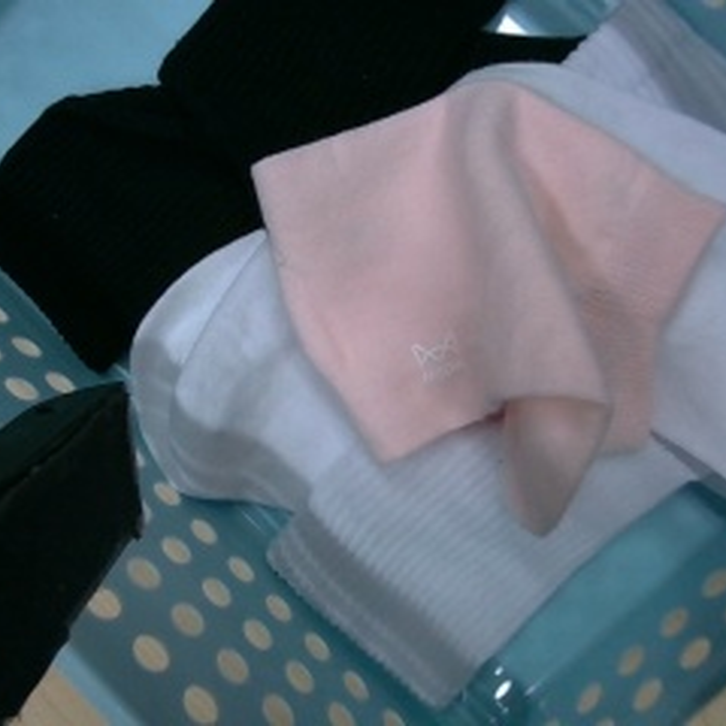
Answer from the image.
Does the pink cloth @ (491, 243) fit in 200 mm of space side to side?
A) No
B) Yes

B

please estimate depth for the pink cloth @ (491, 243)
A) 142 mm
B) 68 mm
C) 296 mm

A

